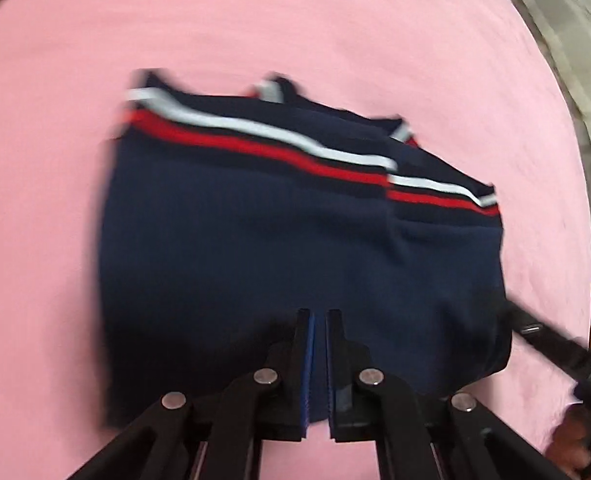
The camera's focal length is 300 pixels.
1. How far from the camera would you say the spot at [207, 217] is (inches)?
Depth: 6.3 inches.
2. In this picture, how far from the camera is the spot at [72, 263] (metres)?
It's about 0.131 metres away.
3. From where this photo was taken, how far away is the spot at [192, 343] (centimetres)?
That's 15.0 centimetres.
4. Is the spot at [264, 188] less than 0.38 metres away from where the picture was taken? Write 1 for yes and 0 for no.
1
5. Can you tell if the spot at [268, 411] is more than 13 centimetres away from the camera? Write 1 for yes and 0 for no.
0
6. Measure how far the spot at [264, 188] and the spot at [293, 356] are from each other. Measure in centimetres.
10.4 centimetres or so.
